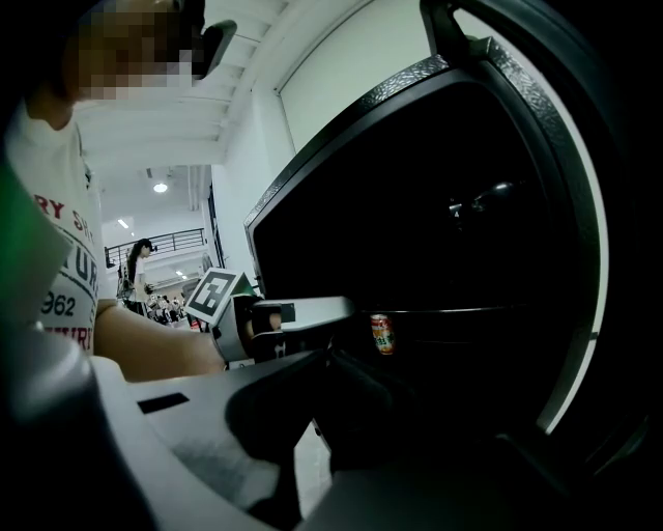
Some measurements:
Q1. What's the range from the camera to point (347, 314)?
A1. ~145 mm

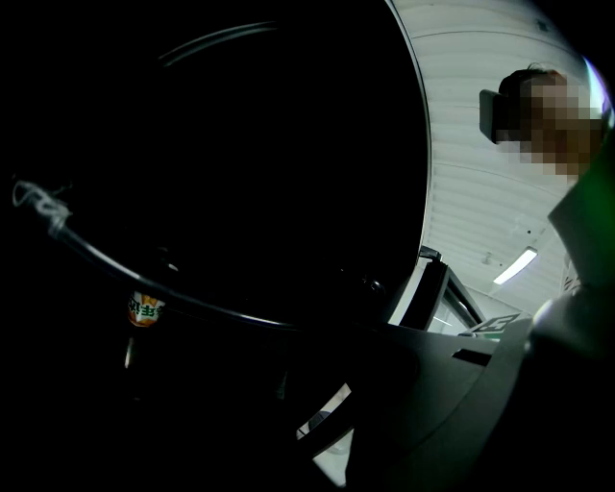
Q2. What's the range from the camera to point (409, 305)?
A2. ~206 mm

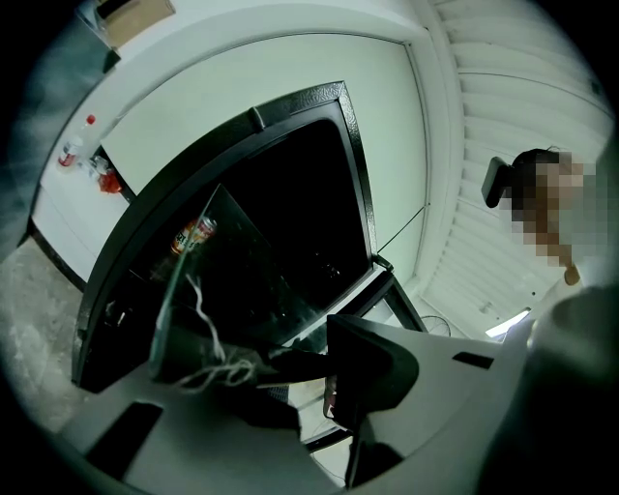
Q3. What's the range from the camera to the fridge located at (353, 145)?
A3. ~154 mm

